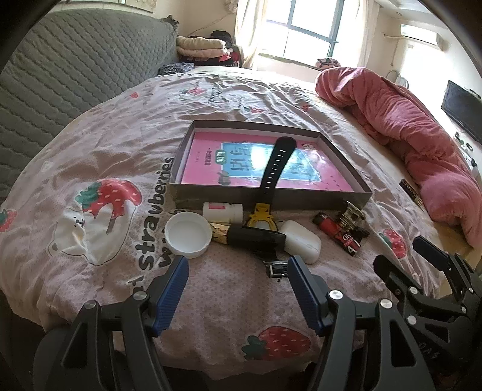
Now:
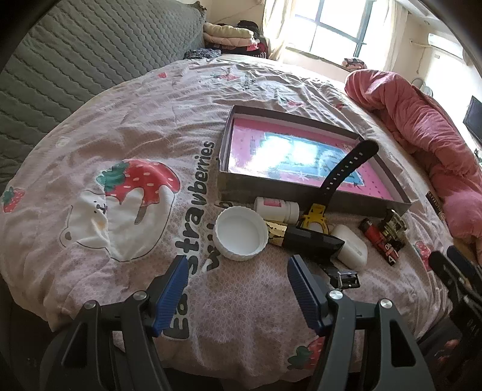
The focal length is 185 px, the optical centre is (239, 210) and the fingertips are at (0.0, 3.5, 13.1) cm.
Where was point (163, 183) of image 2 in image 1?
[126, 198]
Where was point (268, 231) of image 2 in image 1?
[212, 231]
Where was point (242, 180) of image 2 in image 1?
[190, 189]
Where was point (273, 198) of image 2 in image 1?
[218, 202]
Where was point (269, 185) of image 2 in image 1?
[216, 191]
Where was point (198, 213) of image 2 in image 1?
[154, 221]
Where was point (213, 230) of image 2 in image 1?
[164, 233]
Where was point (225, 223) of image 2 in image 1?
[175, 227]
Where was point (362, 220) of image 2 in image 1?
[316, 214]
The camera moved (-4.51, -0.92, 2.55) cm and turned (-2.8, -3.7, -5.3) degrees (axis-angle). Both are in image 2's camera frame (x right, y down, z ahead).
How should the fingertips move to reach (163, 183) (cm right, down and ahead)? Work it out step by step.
In image 1: (126, 198)
Lens distortion: too large to triangulate
Depth by eye ≈ 19.1 cm
Right of the camera ≈ -8.4 cm
Down from the camera ≈ -3.0 cm
Offset = (right, down, depth) − fingertips = (-8.4, -3.0, 19.1) − (0.0, 3.5, 13.1) = (-8.4, -6.5, 6.0) cm
Between the fingers? no
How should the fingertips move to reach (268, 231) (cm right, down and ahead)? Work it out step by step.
In image 1: (212, 231)
Lens distortion: small
Without the rotation = (212, 231) rotated by (2.8, 3.7, 5.3) degrees = (223, 220)
Shift in x = 223 − 268 = -45 px
Pixels from centre = 223 − 239 = -16 px
Depth = (focal length × move right − pixels from centre × move ahead) ÷ shift = (185 × (-4.51) − (-16) × 2.55) ÷ (-45) = (-834.35 − (-40.8)) ÷ (-45) = -793.55 ÷ (-45) = 17.6 cm
Right of the camera = (x − centre x) × depth ÷ focal length = (268 − 239) × 17.6 ÷ 185 = 2.8 cm
Down from the camera = (y − centre y) × depth ÷ focal length = (231 − 210) × 17.6 ÷ 185 = 2.0 cm
Offset = (right, down, depth) − fingertips = (2.8, 2.0, 17.6) − (0.0, 3.5, 13.1) = (2.8, -1.5, 4.5) cm
Between the fingers? no
